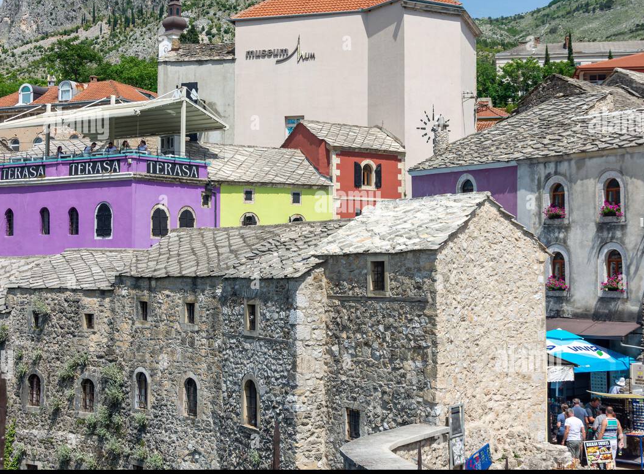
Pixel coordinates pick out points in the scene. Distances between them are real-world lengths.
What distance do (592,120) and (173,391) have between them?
55.9 feet

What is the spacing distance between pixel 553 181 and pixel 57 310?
674 inches

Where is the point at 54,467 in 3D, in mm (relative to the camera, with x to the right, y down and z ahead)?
(-8597, 7403, 26616)

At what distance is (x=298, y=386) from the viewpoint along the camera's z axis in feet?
65.7

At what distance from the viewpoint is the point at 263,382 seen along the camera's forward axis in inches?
826

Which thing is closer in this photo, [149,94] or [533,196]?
[533,196]

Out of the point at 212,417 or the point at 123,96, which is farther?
the point at 123,96

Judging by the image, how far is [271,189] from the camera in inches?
1364

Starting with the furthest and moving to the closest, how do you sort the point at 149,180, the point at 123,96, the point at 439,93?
the point at 123,96 > the point at 439,93 > the point at 149,180

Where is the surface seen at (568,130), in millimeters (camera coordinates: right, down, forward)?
(8802, -3794, 28947)

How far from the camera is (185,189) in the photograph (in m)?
31.2

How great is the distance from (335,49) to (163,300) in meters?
24.7

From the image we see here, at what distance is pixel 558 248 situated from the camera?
27731 mm

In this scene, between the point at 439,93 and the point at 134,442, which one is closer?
the point at 134,442

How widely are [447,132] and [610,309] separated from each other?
52.5ft

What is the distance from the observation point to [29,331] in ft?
90.1

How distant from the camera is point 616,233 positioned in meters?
26.0

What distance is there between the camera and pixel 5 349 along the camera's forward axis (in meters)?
27.8

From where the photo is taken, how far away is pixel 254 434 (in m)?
21.1

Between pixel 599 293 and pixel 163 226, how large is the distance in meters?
15.5

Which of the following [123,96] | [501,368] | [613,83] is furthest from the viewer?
[123,96]

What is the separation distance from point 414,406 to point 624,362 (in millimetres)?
9228

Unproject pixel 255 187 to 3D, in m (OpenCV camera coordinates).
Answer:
(-2.75, -2.07, 34.00)
